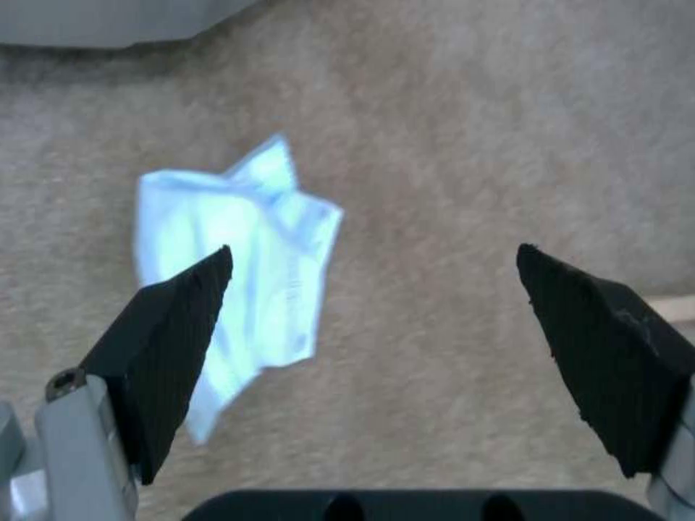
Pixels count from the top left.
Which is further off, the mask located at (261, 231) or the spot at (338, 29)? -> the spot at (338, 29)
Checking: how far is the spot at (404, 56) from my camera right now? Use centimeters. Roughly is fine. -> 28 centimeters
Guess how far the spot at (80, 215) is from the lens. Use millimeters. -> 199 millimeters
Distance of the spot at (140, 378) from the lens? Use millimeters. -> 77 millimeters
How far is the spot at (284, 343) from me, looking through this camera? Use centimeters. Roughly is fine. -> 19 centimeters
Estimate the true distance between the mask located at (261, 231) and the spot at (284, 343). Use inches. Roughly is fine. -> 2 inches
